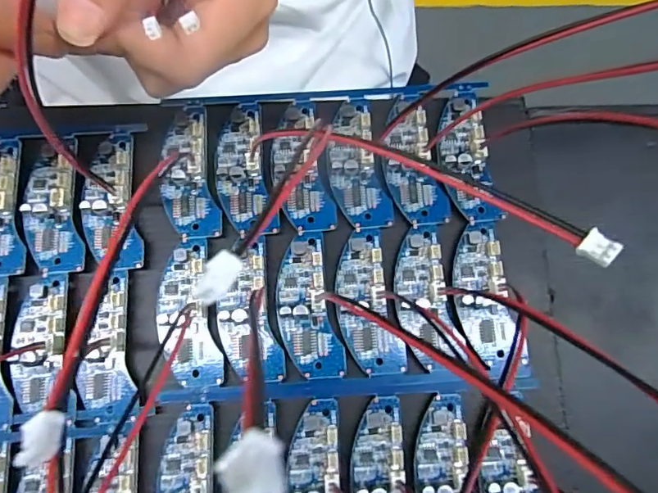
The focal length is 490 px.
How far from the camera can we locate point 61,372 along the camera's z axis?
0.681 feet

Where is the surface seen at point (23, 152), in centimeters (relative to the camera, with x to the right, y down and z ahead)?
(-14.3, -4.4, 23.0)

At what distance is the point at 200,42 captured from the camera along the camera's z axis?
0.566 ft

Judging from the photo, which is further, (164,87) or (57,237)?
(57,237)

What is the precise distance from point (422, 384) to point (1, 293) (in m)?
0.187

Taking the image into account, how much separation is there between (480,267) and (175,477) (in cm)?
15.5

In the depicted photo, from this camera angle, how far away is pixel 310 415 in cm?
20.3

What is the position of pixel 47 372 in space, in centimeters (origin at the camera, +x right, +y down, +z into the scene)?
(-11.8, 5.3, 20.6)

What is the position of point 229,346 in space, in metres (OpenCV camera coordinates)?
(-0.043, 0.043, 0.210)

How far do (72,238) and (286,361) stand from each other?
0.365 feet

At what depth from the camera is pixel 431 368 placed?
0.206 meters

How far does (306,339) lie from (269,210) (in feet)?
0.200

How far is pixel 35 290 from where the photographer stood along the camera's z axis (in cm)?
21.1

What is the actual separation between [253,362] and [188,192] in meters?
0.083

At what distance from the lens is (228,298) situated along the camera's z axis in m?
0.214

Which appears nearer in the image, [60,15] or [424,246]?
[60,15]

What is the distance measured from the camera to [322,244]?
0.718 ft

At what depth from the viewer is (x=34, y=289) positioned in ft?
0.692

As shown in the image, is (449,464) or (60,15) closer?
(60,15)

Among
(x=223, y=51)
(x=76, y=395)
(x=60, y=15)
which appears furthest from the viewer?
(x=76, y=395)

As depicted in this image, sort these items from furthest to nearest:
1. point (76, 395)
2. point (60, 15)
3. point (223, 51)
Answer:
point (76, 395) > point (223, 51) > point (60, 15)

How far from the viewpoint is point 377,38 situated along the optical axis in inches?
15.67

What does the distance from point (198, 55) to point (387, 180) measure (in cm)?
9.7
